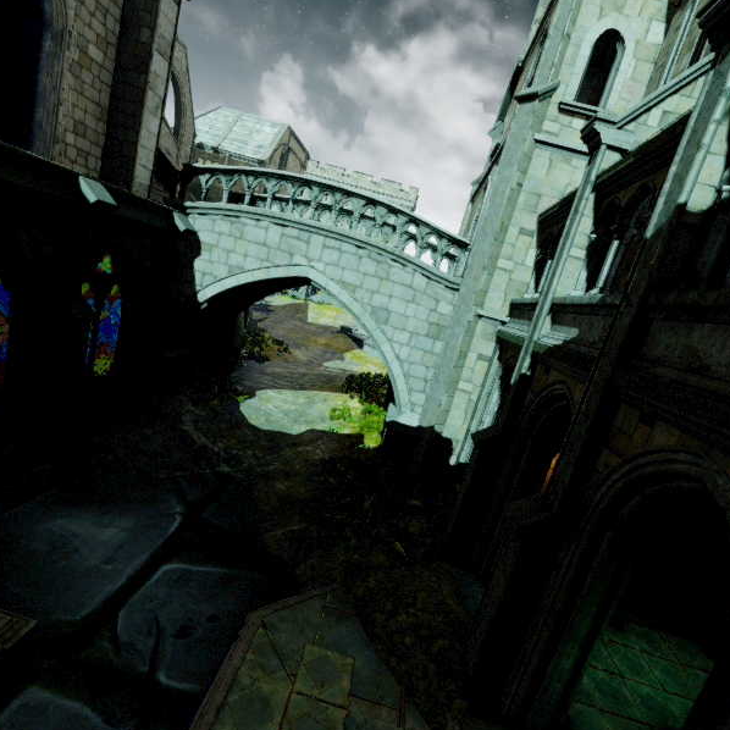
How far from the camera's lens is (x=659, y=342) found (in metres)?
4.37

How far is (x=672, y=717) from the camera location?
628 centimetres

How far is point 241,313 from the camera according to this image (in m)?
16.1

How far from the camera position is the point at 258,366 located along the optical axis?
2089cm

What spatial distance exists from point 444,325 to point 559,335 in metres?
4.68

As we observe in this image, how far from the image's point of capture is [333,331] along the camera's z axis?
3847 cm

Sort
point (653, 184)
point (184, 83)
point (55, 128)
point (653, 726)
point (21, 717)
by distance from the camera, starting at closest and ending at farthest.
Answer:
point (21, 717)
point (653, 184)
point (653, 726)
point (55, 128)
point (184, 83)

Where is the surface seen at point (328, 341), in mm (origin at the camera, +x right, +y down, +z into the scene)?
(-2978, -2010, 32654)

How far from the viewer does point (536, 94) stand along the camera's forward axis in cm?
966

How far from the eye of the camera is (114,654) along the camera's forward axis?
557 cm

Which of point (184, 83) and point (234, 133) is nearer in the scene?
point (184, 83)

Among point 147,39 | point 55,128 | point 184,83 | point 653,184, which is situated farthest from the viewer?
point 184,83

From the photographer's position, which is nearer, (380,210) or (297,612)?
(297,612)

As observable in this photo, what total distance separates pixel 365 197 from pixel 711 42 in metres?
8.14

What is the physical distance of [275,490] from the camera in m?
10.5

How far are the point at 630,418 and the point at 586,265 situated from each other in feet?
13.3

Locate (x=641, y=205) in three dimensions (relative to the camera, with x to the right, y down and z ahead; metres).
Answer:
(4.45, -2.57, 6.18)

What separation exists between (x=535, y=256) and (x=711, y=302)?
7585 millimetres

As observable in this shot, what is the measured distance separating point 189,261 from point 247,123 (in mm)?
45720

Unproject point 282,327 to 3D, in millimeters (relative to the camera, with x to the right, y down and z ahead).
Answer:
(-7284, -3331, 34863)

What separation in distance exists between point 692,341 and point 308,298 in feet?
159

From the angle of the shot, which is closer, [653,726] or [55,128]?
[653,726]

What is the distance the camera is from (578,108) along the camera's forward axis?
994 cm
